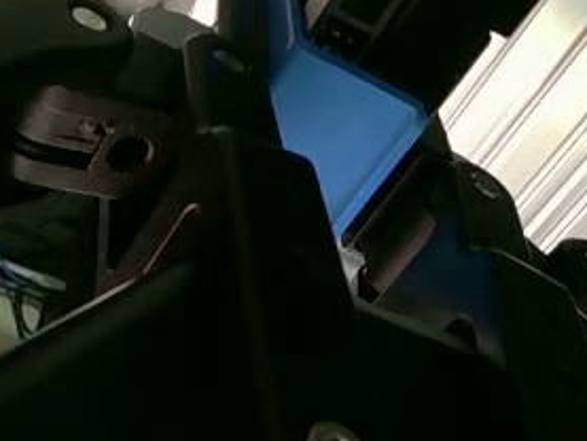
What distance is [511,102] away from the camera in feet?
1.78

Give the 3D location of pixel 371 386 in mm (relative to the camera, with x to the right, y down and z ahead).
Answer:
(7, 15, 78)

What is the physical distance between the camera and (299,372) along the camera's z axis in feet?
0.24

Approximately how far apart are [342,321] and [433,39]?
0.06 m

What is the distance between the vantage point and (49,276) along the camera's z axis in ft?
4.63

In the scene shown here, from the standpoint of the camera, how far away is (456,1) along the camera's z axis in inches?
5.00

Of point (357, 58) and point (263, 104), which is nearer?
point (263, 104)

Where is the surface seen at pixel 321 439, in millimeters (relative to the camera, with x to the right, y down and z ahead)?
(2, 18, 71)

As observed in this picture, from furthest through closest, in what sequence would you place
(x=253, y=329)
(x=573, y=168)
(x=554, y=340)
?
(x=573, y=168) > (x=554, y=340) > (x=253, y=329)

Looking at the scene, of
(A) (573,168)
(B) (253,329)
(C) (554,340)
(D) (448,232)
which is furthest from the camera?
(A) (573,168)

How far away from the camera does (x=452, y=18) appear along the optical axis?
12.8cm

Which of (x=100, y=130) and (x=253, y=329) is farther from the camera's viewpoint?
(x=100, y=130)

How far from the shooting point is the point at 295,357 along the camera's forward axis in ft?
0.25

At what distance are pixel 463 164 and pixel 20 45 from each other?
71 mm

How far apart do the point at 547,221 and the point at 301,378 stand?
1.833 feet

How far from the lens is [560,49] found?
520 mm

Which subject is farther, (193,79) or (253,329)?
(193,79)

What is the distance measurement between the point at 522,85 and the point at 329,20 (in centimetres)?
43.1

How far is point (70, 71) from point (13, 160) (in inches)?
0.54

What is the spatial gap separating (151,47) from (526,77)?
454 mm

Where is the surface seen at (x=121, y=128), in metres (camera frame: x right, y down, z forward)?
(-0.022, -0.012, 0.107)

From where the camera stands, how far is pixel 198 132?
0.331ft

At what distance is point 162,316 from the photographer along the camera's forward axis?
0.08m
